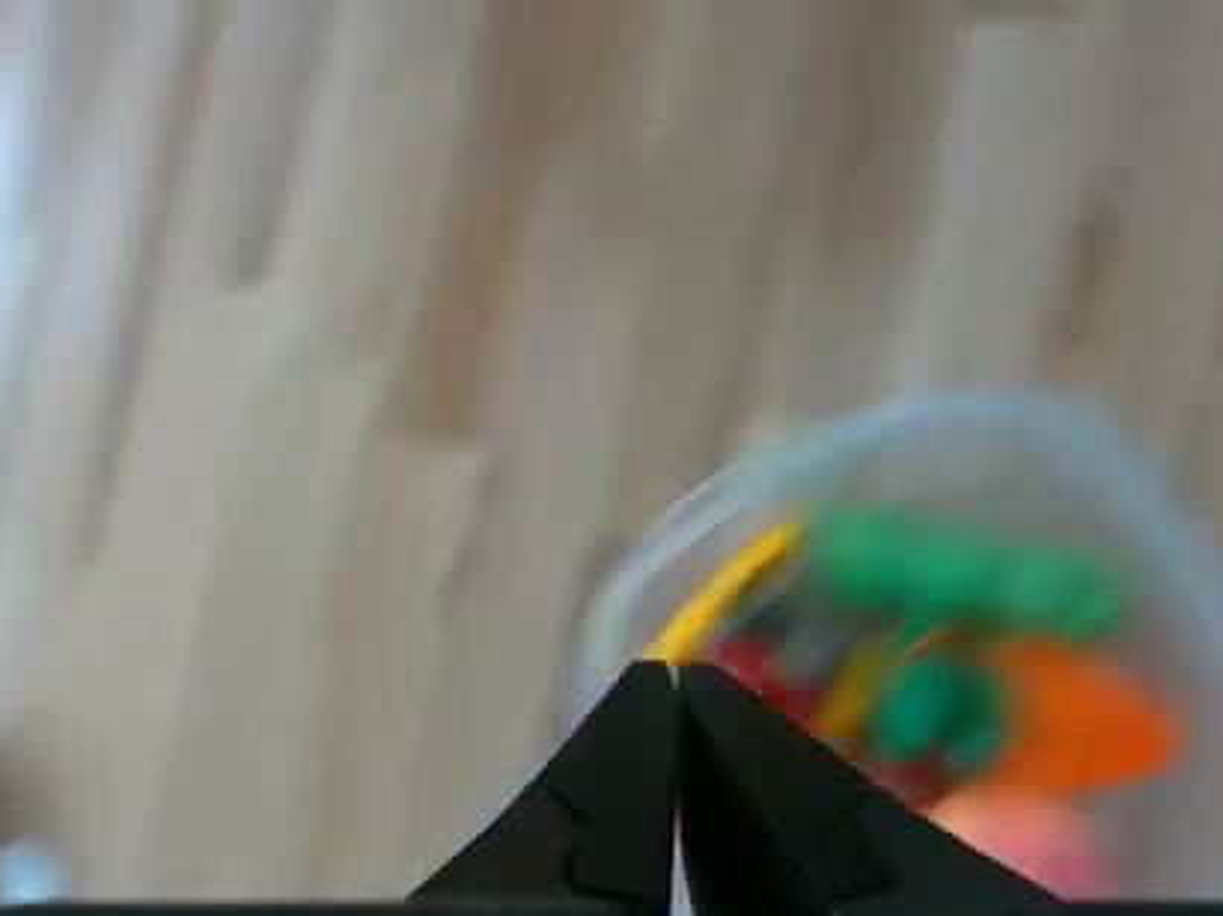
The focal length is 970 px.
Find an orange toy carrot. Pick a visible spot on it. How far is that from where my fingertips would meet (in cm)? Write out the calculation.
Where the fingertips would meet: pixel (692, 713), depth ≈ 11.0 cm
Orange toy carrot: pixel (1093, 730), depth ≈ 26.8 cm
Ahead = object depth - fingertip depth = 26.8 - 11.0 = 15.8 cm
Right of the fingertips ≈ 12.7 cm
Down from the fingertips ≈ 3.3 cm
Distance = sqrt(ahead^2 + right^2 + down^2) = sqrt(15.8^2 + 12.7^2 + 3.3^2) = 20.5 cm
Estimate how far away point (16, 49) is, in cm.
36.6
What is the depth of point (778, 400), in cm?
30.8
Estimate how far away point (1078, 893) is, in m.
0.260
